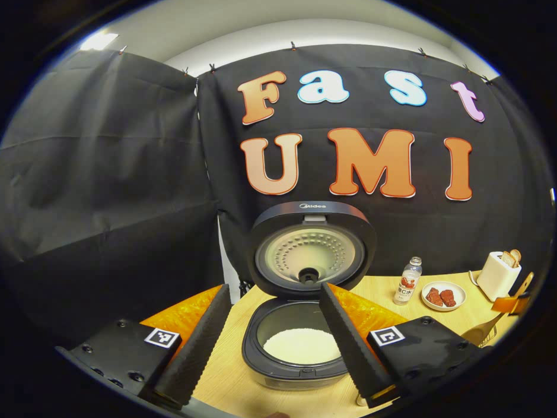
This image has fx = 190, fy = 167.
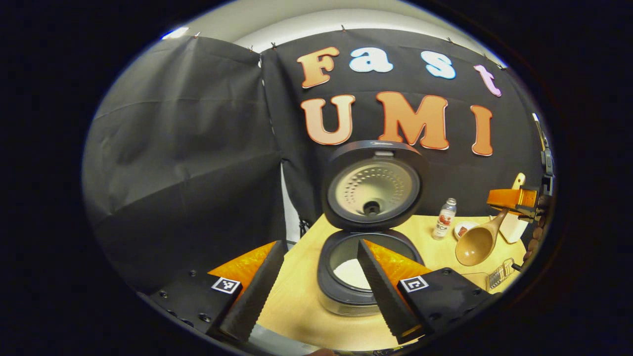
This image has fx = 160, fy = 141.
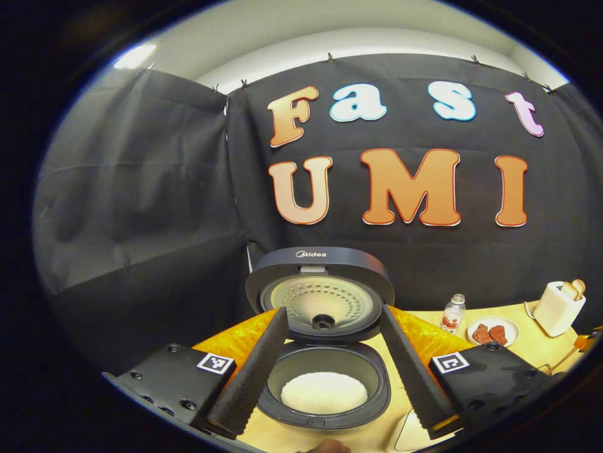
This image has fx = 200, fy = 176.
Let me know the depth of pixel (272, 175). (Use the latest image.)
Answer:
97.6 centimetres
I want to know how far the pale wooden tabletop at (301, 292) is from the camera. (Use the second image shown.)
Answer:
36.0 centimetres
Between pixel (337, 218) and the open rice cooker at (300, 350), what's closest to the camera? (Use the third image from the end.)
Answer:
Pixel (337, 218)
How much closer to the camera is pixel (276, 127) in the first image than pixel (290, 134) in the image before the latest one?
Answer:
20.5 centimetres
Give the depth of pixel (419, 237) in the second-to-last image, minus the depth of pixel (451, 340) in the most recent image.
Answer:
43.4 centimetres
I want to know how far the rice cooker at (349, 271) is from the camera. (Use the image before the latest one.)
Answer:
34.8 centimetres
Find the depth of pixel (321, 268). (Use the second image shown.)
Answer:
28.0 centimetres
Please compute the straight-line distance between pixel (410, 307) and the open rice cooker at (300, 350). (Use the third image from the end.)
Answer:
43.1 centimetres
